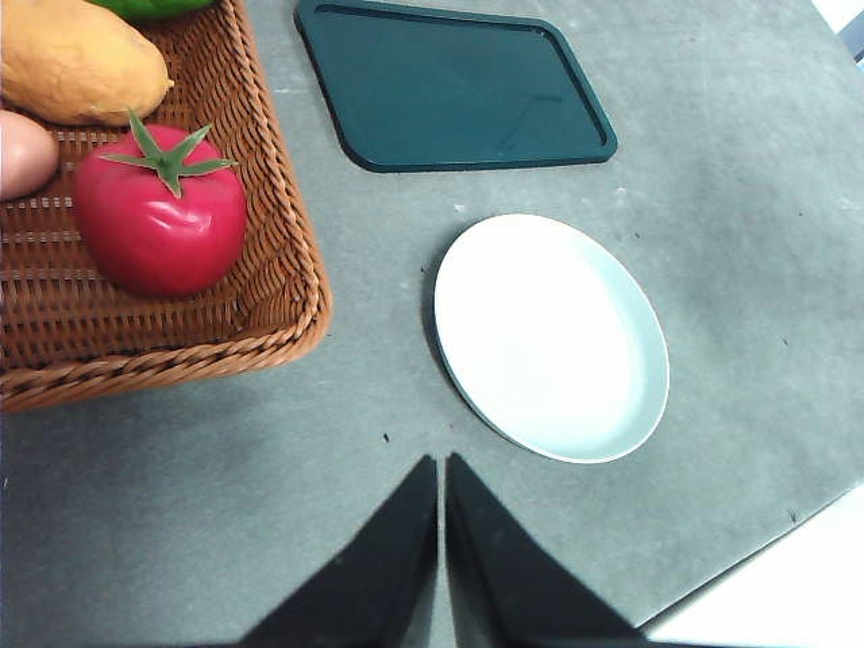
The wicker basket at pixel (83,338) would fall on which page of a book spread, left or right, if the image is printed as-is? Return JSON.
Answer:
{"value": "left"}
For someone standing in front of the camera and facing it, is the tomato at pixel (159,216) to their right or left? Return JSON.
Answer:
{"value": "right"}
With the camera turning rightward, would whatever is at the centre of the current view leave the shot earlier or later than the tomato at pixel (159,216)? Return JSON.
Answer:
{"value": "later"}
